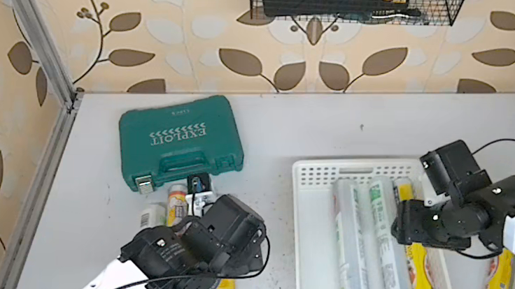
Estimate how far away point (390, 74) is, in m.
1.214
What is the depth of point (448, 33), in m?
1.129
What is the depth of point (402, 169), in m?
1.016
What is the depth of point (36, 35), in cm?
112.0
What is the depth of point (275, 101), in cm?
123.3
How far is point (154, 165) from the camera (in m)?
1.042
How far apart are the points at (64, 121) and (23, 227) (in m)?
0.294
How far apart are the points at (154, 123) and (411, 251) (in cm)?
59.6
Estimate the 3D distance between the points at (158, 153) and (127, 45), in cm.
27.3
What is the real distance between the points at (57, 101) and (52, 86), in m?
0.046
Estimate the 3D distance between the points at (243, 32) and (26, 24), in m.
0.450
